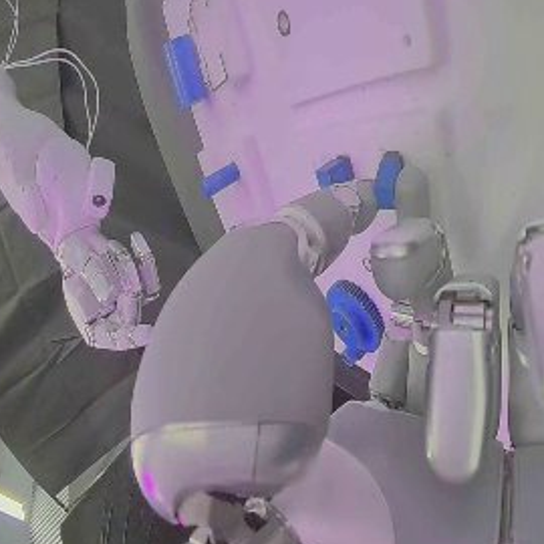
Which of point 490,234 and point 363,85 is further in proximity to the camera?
point 363,85

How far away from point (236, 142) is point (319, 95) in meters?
0.127

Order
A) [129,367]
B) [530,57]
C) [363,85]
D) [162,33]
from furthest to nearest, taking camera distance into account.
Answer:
[129,367] → [162,33] → [363,85] → [530,57]

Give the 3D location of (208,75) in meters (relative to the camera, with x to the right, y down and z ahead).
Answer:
(-0.064, -0.136, 0.222)

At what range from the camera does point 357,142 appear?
13.3 centimetres

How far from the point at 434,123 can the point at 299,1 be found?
3.65 inches

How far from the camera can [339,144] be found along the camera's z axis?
146 millimetres

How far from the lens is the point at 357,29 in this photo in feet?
0.331

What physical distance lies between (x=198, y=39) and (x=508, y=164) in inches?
10.19

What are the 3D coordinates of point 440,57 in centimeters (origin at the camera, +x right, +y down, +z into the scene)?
(6.3, -7.1, 8.1)

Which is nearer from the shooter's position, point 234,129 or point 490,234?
point 490,234

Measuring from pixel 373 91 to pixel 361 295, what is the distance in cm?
12.9

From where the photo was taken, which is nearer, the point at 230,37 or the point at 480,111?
the point at 480,111

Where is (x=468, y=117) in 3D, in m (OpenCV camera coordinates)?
(0.077, -0.052, 0.083)

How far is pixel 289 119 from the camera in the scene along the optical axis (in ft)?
0.607

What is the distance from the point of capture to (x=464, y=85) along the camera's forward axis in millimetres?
79

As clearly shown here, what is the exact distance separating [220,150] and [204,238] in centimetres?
39.4

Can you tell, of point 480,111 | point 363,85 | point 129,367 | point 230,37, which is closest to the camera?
point 480,111

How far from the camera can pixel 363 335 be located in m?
0.211

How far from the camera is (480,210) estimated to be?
0.097 m

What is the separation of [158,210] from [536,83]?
124.8cm

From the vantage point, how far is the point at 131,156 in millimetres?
1031

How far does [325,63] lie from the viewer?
0.127 m
